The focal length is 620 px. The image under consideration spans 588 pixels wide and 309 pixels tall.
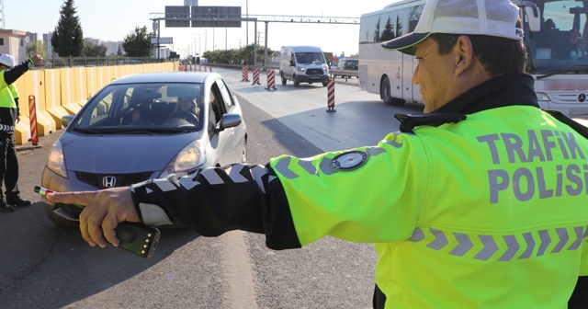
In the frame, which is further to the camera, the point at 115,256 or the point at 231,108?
the point at 231,108

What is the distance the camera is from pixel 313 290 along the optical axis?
4.61 metres

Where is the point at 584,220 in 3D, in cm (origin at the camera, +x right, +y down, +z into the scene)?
(73, 17, 156)

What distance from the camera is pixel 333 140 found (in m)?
13.1

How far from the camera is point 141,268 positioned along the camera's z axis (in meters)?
5.16

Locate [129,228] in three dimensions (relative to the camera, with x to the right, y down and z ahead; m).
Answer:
(-0.39, 0.18, 1.47)

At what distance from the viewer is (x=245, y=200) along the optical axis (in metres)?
1.43

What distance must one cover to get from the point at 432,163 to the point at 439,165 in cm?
2

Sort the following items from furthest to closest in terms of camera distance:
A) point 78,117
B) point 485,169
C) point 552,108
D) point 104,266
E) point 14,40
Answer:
point 14,40 → point 552,108 → point 78,117 → point 104,266 → point 485,169

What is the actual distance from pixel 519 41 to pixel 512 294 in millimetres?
673

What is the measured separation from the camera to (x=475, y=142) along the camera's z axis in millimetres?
1453

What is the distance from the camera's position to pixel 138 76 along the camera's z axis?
26.4ft

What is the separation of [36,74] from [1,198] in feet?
24.2

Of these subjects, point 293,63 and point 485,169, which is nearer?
point 485,169

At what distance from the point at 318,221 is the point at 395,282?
13.1 inches

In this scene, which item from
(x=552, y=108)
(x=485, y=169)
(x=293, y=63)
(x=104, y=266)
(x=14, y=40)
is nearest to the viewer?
(x=485, y=169)

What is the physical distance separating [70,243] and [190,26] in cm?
7577

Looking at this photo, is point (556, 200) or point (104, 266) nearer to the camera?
point (556, 200)

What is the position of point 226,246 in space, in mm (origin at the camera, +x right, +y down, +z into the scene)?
(-635, 868, 5793)

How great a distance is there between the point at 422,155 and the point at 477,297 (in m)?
0.37

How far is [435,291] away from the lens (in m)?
1.49

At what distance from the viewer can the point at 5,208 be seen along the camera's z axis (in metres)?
6.95

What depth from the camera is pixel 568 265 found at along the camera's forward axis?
5.25 feet
